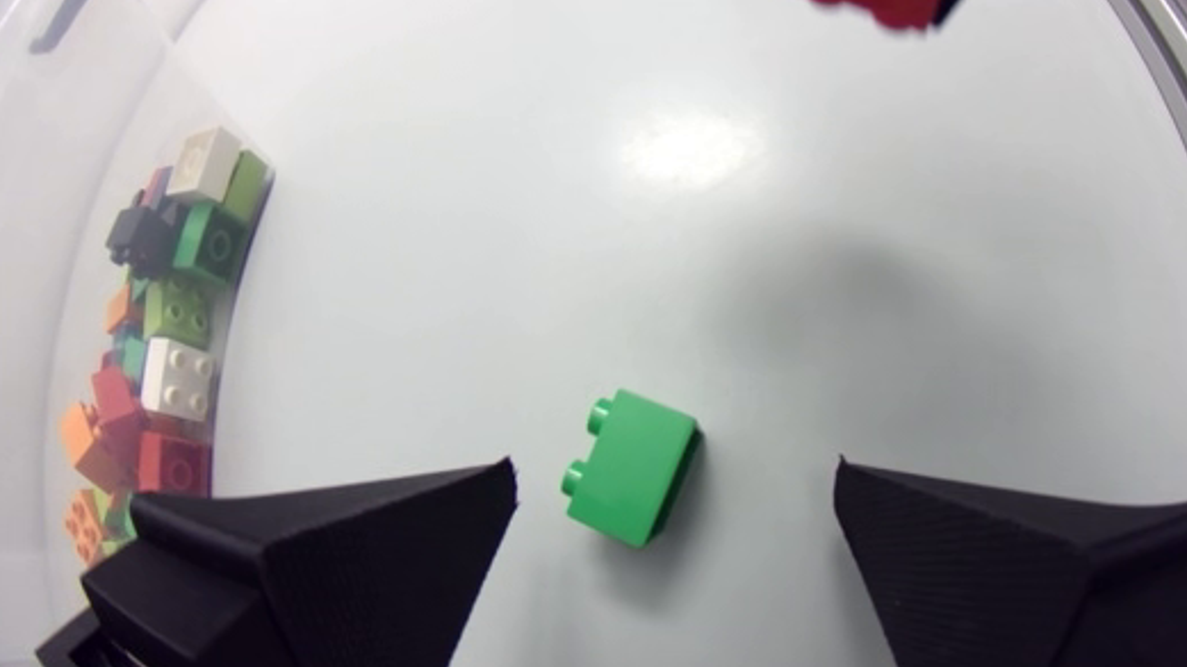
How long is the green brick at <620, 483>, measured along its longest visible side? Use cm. approx. 3.1 centimeters
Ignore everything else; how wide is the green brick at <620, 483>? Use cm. approx. 2.1 centimeters
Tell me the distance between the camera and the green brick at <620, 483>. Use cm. approx. 11.0 centimeters
